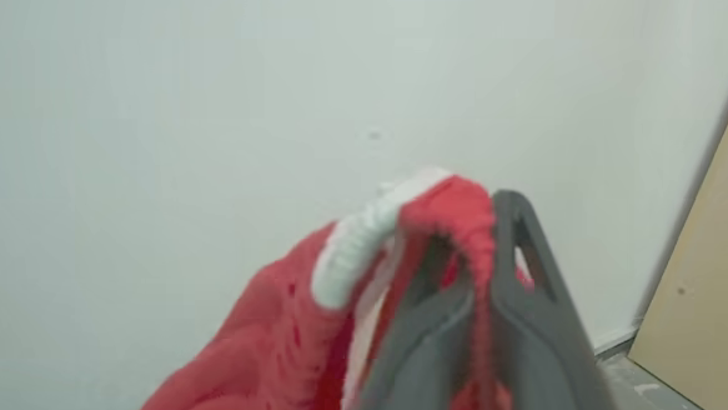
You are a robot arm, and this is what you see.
The estimated depth of the point at (290, 30) from the camera is 0.536 m.
The range from the camera to the point at (194, 335) is 0.602 m.
The z-distance from the camera to the point at (187, 263) is 0.568 m.
